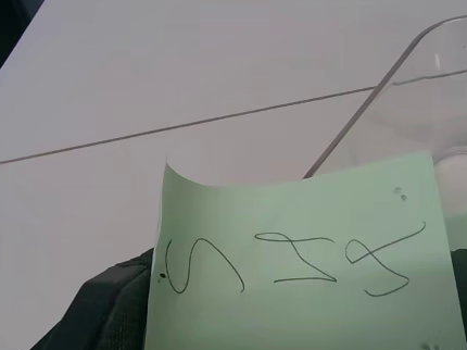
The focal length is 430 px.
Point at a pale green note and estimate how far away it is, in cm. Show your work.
Pixel: (311, 283)
Opposite edges: (152, 279), (451, 267)
Size in the image = sqrt((451 - 152)^2 + (279 - 267)^2) = 299 px
Real size: about 5.8 cm
Depth = focal length * real size / size in the image = 430 * 5.8 / 299 = 8.3 cm
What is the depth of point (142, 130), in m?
0.254
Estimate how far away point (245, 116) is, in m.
0.229
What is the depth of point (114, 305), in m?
0.069
